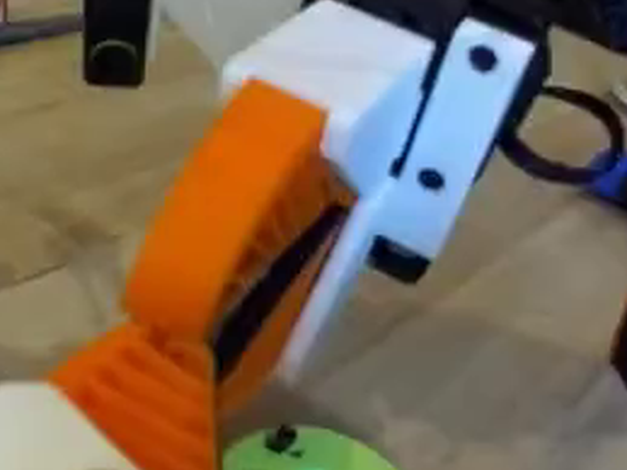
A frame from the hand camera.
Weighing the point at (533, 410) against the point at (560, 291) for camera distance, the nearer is the point at (533, 410).
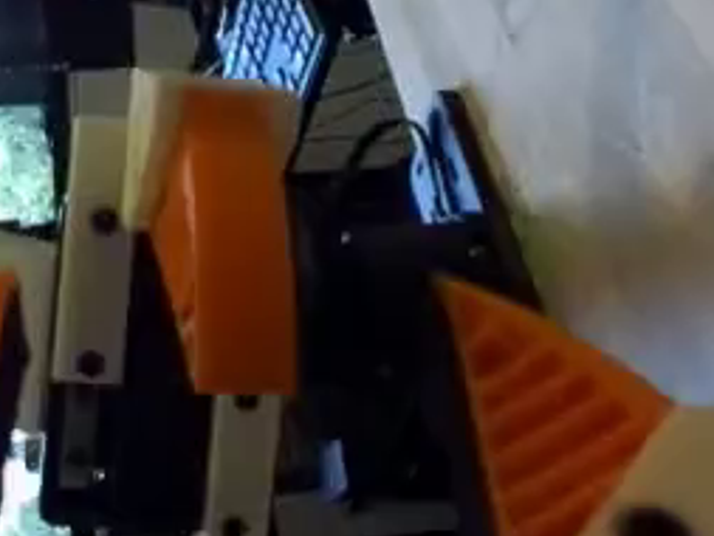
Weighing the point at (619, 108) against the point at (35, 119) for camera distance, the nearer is the point at (619, 108).
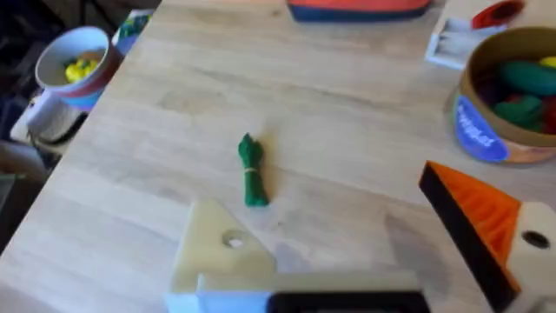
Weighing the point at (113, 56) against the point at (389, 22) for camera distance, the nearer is the point at (389, 22).
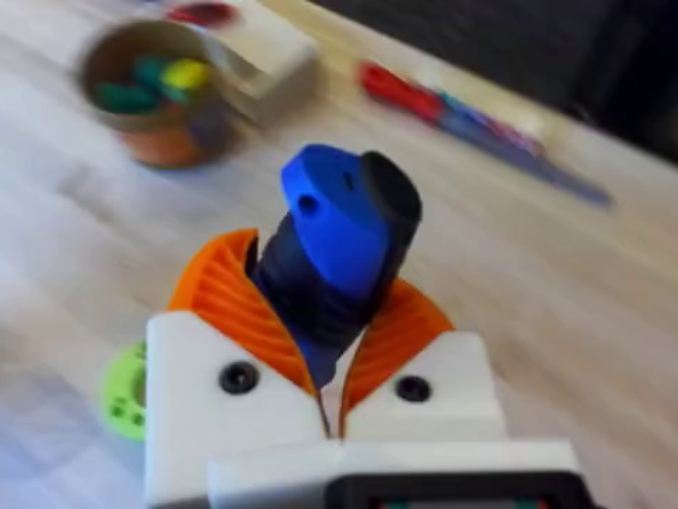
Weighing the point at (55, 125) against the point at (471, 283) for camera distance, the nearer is the point at (471, 283).
